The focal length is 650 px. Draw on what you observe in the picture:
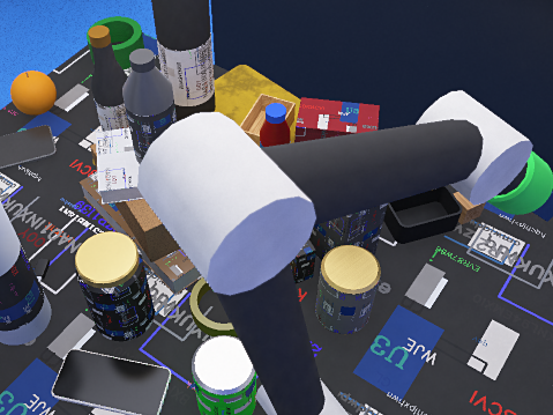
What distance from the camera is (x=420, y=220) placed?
1.01 metres

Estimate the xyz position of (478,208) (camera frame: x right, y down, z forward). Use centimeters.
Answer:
(29.9, 0.2, 100.4)

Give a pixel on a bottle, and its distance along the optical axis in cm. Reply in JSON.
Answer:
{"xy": [147, 102], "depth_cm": 79.9}

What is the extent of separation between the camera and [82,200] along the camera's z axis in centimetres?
102.8

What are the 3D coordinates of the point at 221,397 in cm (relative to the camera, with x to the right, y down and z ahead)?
(-6.2, 21.2, 72.3)

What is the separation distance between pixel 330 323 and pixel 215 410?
20.3cm

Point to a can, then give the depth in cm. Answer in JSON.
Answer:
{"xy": [224, 382], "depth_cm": 72.4}

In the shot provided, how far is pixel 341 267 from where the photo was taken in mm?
827

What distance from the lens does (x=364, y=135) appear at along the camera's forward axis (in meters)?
0.45

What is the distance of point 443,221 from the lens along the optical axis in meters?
0.98

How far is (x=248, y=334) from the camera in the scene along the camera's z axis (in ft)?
1.50

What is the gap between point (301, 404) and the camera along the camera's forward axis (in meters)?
0.60

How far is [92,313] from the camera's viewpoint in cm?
83.2

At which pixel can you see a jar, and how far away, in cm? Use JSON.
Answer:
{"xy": [114, 286], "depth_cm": 76.9}
